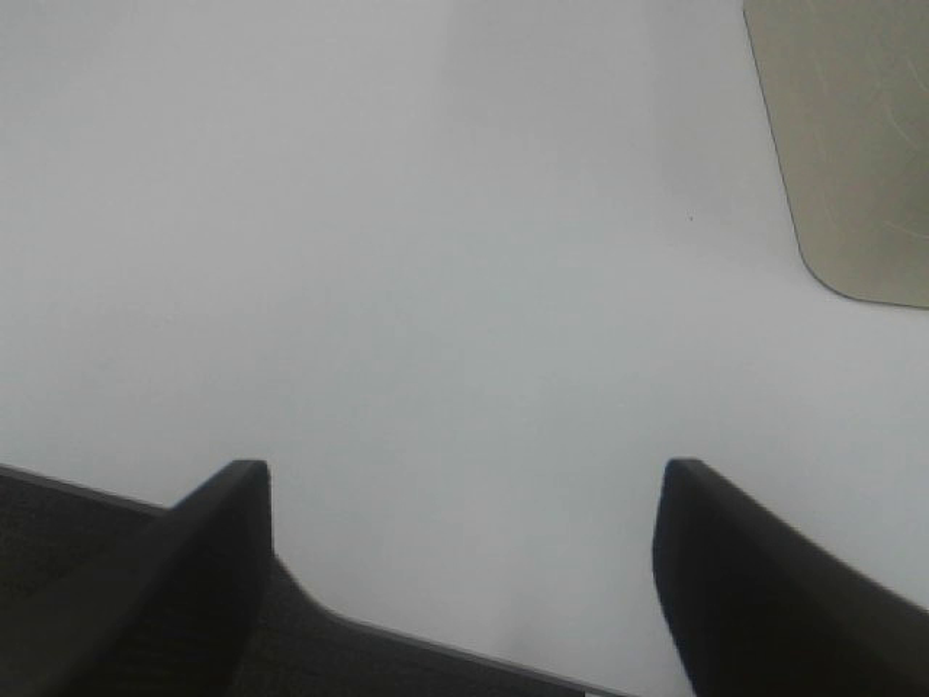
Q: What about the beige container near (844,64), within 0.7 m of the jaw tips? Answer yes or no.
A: yes
